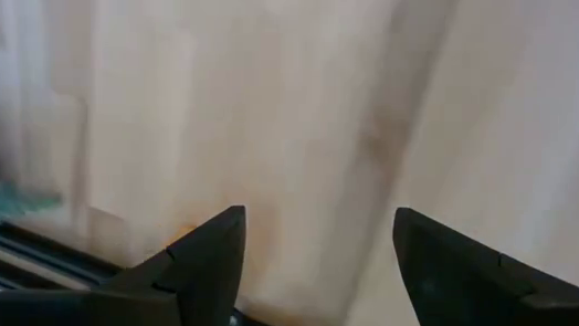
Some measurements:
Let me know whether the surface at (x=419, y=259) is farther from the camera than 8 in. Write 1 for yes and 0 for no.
0
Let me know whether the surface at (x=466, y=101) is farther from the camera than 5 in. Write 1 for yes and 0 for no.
1
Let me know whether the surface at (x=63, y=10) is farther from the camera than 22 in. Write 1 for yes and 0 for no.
0
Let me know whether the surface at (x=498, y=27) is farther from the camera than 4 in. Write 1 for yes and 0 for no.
1
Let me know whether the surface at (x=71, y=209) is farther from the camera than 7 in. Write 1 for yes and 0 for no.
1
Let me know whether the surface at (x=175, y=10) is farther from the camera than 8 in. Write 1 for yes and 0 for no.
1
